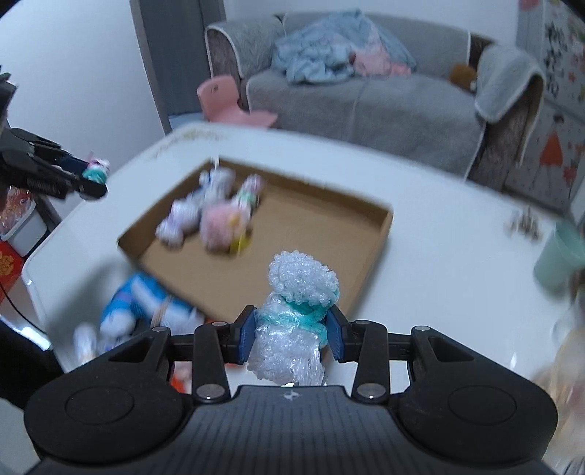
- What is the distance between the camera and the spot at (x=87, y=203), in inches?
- Roughly 17.8 in from the viewpoint.
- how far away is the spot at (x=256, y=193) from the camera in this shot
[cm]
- 36.9 cm or so.
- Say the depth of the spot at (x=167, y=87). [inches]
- I'd say 64.2 in.
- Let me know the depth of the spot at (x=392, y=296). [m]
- It's 0.282 m away.
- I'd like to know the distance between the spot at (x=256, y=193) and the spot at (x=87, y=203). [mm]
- Roughly 394 mm in a straight line.
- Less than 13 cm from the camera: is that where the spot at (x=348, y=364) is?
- no
